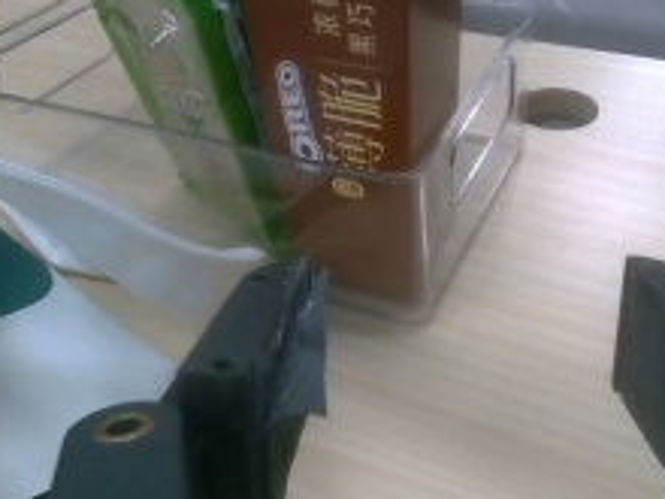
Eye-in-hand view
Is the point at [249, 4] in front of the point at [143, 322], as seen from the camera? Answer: Yep.
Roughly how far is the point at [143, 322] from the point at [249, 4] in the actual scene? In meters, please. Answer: 0.152 m.
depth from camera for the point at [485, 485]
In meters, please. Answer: 0.216 m.
